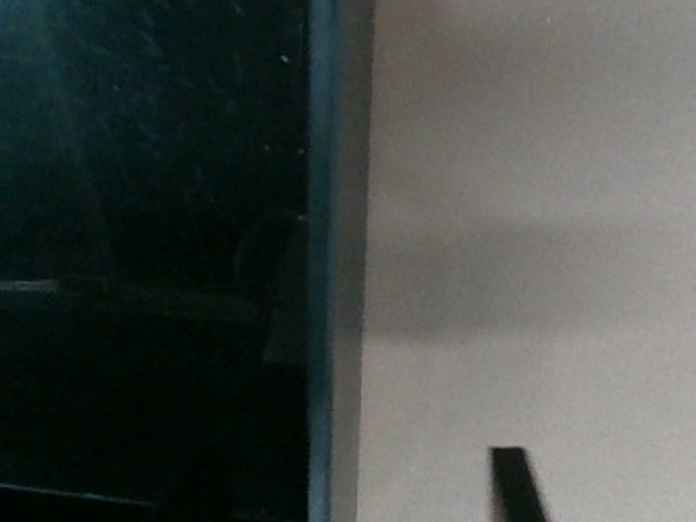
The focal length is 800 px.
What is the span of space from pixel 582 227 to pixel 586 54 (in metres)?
0.048

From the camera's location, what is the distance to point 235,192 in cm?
21.1

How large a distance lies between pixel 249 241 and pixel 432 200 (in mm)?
51

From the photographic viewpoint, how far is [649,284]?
0.219 metres

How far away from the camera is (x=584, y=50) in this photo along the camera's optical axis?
0.190 meters

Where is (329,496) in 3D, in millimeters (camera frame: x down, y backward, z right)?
(41, -142, -3)

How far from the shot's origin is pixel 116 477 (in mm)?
258

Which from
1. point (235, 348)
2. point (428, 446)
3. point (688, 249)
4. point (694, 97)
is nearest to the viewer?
point (694, 97)

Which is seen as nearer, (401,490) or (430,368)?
(430,368)

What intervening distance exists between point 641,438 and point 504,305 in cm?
6.4

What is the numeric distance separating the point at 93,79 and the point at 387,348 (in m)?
0.113

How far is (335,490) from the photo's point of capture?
0.474 ft

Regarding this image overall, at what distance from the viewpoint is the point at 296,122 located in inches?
7.79

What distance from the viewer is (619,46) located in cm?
18.8

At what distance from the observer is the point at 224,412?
0.247 m

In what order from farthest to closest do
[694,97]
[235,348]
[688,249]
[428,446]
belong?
[428,446]
[235,348]
[688,249]
[694,97]

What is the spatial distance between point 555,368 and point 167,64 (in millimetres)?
140

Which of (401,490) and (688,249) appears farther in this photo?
(401,490)

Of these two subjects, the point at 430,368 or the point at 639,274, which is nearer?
the point at 639,274

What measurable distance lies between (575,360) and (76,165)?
0.150 meters

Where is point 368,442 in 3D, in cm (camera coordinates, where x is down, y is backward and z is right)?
(5.9, -26.4, 0.7)

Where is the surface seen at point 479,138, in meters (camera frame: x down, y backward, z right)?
(-0.032, -0.207, 0.035)

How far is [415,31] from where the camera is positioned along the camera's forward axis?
196 millimetres
